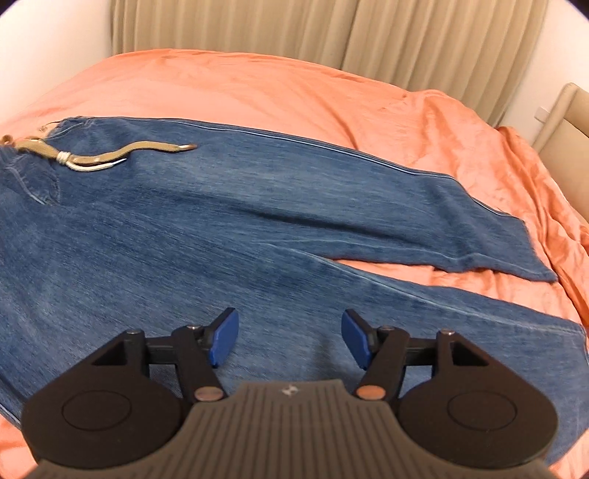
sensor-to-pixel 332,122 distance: 45.6 cm
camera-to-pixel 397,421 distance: 4.8 cm
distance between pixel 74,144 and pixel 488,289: 56.3 cm
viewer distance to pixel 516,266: 30.2 cm
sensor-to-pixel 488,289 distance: 26.5 cm
